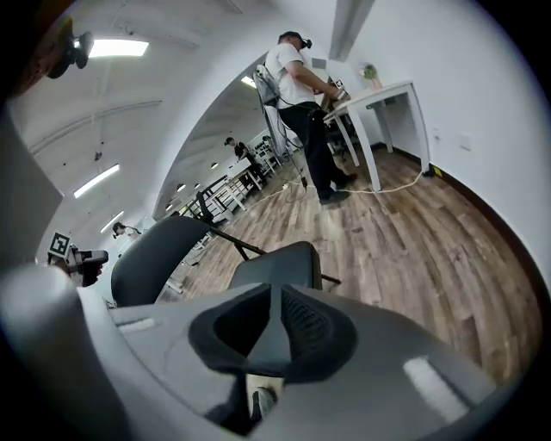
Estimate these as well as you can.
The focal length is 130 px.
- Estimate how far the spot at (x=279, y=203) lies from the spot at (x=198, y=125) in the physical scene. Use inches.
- My estimate is 102.2 inches.
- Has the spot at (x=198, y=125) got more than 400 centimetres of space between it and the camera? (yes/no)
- no
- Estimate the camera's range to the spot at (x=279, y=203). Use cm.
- Roughly 215.9 centimetres from the viewpoint.
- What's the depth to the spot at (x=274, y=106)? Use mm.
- I'd say 889 millimetres.
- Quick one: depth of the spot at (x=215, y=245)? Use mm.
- Looks like 2453 millimetres.
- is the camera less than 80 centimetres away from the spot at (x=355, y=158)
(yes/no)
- no
